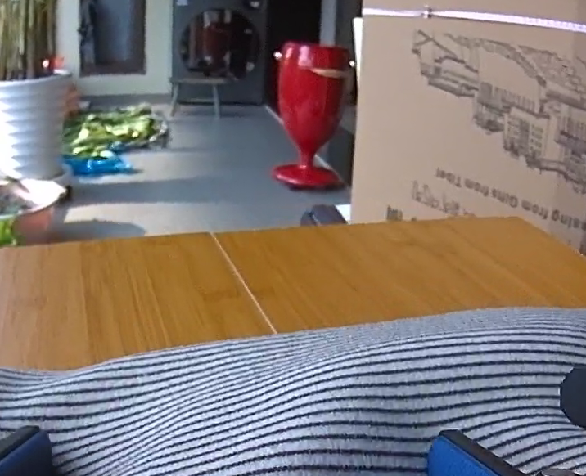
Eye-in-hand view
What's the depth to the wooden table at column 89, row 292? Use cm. 31.3 centimetres
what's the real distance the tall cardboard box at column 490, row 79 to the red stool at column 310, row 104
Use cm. 130.0 centimetres
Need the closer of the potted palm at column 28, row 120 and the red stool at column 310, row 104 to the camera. The potted palm
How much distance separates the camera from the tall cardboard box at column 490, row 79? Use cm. 81.9 centimetres
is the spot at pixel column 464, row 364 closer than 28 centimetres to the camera Yes
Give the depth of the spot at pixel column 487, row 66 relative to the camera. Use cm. 81.7 centimetres
